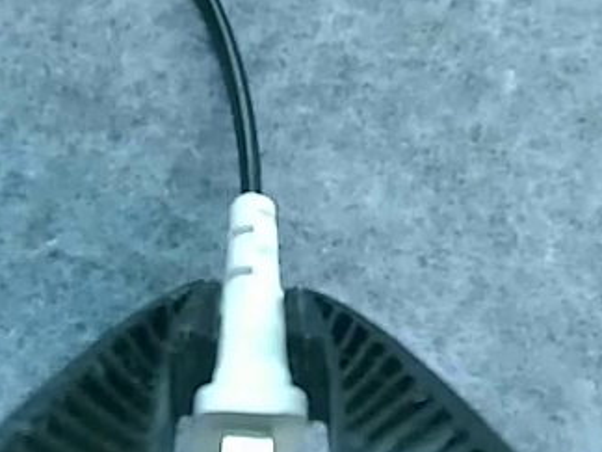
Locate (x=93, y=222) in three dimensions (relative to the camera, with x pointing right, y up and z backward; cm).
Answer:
(-3.5, 0.1, -14.2)

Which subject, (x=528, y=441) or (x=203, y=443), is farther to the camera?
(x=528, y=441)

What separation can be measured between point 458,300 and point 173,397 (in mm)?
59

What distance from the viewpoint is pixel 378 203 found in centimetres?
14.6

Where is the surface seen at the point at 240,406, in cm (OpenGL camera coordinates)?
(-0.8, -2.3, -11.1)

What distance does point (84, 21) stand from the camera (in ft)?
0.479

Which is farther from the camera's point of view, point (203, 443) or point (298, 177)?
point (298, 177)

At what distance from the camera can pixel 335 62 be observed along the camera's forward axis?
14.8 centimetres

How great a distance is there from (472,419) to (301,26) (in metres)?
0.079

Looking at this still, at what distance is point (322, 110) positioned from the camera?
0.147 meters

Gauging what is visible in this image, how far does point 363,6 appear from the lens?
14.9 cm

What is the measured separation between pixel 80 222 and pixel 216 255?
0.023 meters

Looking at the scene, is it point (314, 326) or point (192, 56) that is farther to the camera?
point (192, 56)

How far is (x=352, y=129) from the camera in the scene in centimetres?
14.7

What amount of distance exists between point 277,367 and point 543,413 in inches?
2.16

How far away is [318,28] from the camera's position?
148 millimetres

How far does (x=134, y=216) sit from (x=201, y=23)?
0.119 feet

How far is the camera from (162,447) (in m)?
0.097

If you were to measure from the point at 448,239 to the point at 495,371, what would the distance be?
24mm

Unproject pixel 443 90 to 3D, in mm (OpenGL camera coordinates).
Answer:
(26, 24, -149)

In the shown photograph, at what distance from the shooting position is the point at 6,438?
93 millimetres
